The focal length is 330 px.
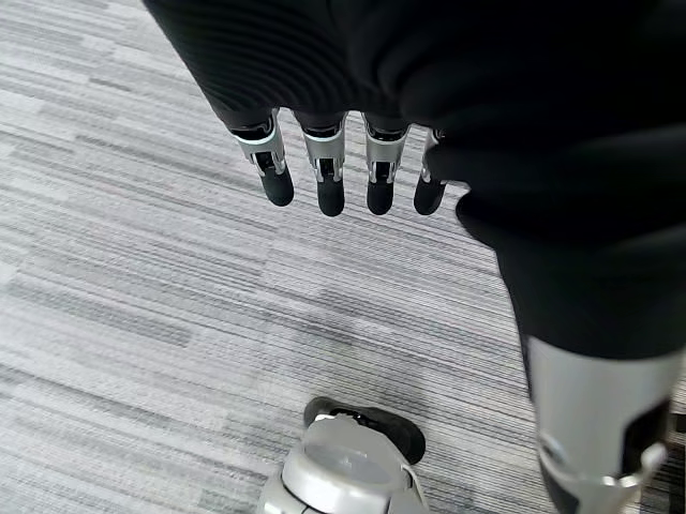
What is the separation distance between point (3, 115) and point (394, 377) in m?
0.86

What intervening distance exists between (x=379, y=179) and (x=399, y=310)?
1.334ft

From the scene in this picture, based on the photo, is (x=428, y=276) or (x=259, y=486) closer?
(x=259, y=486)

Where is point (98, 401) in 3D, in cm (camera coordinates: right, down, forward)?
(-37.6, 18.6, 50.1)

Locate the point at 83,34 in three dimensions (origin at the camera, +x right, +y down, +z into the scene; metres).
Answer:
(-0.552, -0.499, 0.686)

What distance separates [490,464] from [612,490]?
0.51m

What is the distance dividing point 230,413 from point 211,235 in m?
0.29

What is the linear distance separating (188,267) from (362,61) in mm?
573

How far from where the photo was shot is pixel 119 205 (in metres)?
0.59

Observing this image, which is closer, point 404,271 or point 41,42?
point 404,271

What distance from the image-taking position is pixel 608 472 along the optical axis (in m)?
0.08

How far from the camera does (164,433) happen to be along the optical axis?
1.623 ft

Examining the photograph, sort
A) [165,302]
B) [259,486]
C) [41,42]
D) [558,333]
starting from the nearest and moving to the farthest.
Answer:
[558,333]
[259,486]
[165,302]
[41,42]

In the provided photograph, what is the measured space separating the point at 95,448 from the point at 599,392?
2.074ft

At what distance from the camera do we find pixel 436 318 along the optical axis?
56.4cm

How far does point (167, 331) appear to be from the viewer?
1.749 ft

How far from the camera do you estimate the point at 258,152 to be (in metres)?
0.14

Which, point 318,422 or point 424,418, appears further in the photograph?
point 424,418

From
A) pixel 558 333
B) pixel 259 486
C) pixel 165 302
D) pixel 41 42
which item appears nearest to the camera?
pixel 558 333

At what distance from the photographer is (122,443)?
48.8cm

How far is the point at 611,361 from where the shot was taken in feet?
0.21

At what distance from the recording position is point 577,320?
0.06 metres

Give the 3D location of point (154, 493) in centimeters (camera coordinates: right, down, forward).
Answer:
(-27.6, 30.7, 47.4)
